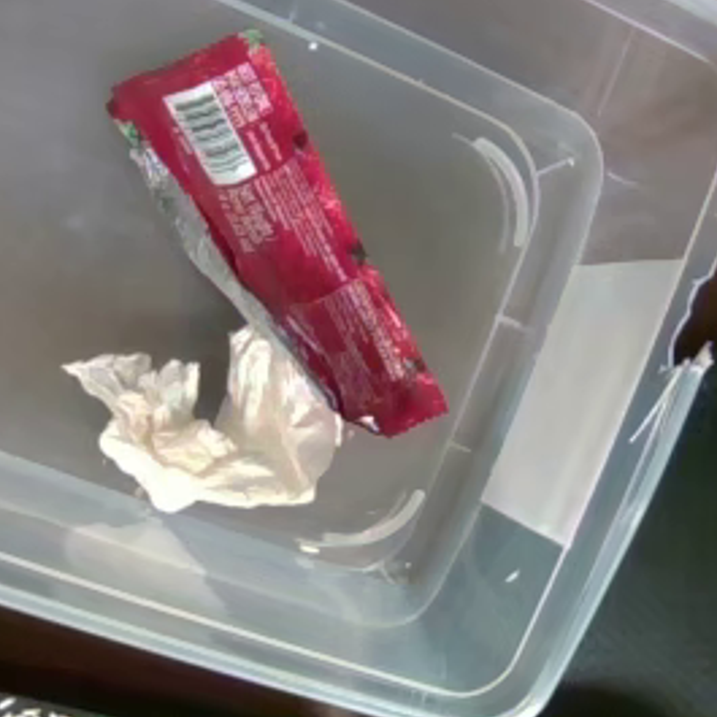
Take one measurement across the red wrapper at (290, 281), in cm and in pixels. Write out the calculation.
Real size ≈ 12.8 cm
Endpoints: (179, 61), (365, 428)
Size in pixels = √((365 - 179)² + (428 - 61)²) = 411 px
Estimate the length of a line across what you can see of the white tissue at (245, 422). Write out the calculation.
Real size ≈ 7.4 cm
Endpoints: (101, 450), (329, 406)
Size in pixels = √((329 - 101)² + (450 - 406)²) = 232 px
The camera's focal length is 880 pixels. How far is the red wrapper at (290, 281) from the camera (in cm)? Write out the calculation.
Distance = focal length · real size / size in pixels = 880 · 12.8 / 411 = 27.4 cm
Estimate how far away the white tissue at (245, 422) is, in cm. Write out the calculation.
Distance = focal length · real size / size in pixels = 880 · 7.4 / 232 = 28.1 cm
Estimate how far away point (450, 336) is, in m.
0.31
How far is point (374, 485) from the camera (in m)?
0.31
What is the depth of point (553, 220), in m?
0.30
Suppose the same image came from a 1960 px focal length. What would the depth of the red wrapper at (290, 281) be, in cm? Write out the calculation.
Distance = focal length · real size / size in pixels = 1960 · 12.8 / 411 = 61.0 cm
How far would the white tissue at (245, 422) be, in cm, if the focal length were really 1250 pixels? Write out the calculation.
Distance = focal length · real size / size in pixels = 1250 · 7.4 / 232 = 39.9 cm
